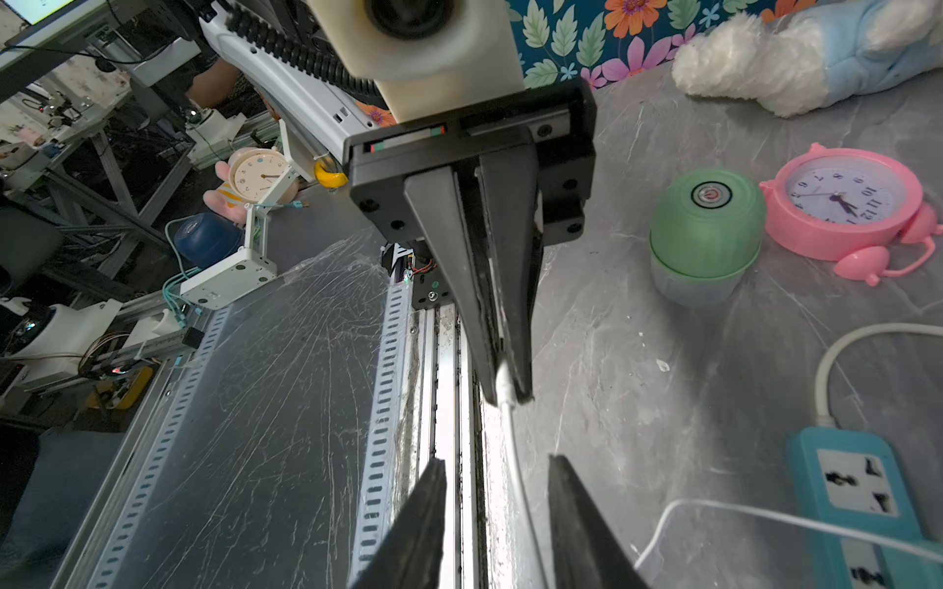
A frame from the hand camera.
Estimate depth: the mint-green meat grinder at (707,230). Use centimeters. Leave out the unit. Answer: 26.4
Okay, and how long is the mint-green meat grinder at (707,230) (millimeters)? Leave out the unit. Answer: 125
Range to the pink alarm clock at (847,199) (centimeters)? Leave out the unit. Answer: 31.5
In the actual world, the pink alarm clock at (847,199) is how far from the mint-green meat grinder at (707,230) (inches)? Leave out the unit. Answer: 7.1
